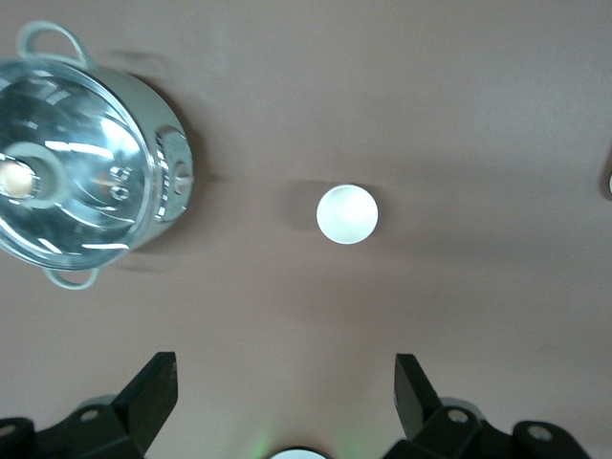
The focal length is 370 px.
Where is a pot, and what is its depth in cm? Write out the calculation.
Location: (97, 164)
Edges: (11, 252), (132, 77)
Size in the image = √((132 - 11)² + (252 - 77)²) = 213 px
Actual size ≈ 26.3 cm
Distance from the camera = focal length × actual size / size in the image = 370 × 26.3 / 213 = 45.7 cm
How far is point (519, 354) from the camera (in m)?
0.613
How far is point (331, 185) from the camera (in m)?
0.546
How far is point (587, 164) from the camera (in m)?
0.520
